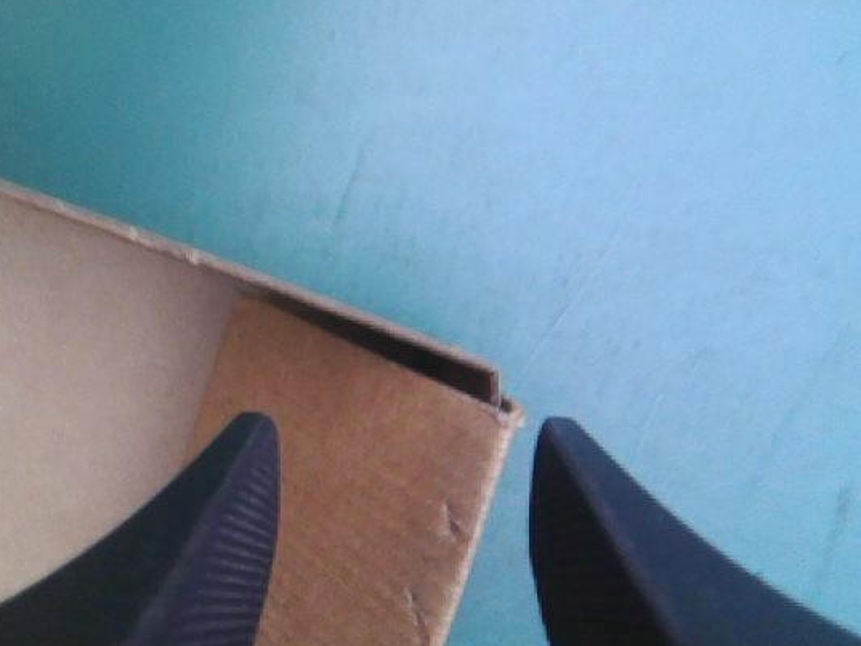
L/R offset from the jaws to the box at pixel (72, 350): Left 110 mm.
forward reach from the fingertips to the box: 134 mm.
